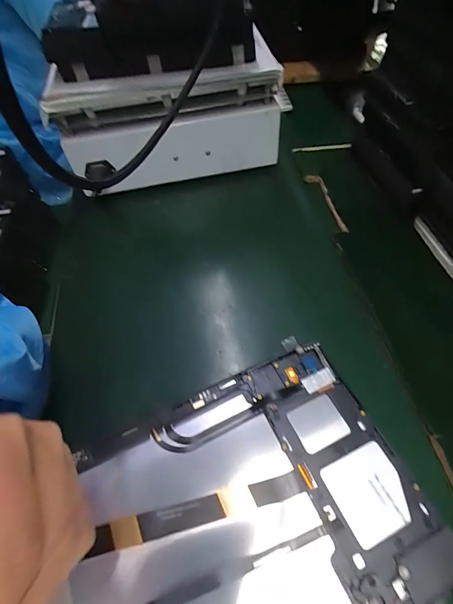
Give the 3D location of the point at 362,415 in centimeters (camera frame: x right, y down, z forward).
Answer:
(8.7, 7.3, 21.3)

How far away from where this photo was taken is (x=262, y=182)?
20.96 inches

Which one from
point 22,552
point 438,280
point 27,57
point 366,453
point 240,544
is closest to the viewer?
point 22,552

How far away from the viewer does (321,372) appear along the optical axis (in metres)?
0.229

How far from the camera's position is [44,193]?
92.8 centimetres

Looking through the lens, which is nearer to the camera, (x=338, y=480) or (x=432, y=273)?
(x=338, y=480)

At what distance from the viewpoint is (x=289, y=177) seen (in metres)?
0.533

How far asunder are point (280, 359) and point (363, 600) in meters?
0.132

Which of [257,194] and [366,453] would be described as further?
[257,194]

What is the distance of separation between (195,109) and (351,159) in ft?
0.798

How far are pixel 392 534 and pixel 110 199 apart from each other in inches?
20.53

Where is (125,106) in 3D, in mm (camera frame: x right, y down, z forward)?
(-129, -252, 426)

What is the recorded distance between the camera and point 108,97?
0.418 m

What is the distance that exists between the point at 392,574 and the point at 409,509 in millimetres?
33

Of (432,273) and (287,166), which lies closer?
(432,273)

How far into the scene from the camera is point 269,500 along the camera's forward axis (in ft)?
0.630

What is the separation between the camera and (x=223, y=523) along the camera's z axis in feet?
0.604

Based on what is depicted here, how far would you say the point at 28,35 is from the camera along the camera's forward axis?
709mm

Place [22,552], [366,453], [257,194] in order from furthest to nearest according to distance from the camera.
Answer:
[257,194]
[366,453]
[22,552]

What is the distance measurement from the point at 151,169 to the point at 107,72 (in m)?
0.127

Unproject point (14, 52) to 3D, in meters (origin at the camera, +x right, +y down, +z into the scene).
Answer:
(-0.486, -0.574, 0.760)

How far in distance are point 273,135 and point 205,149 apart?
103 millimetres

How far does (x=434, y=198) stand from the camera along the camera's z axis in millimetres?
395
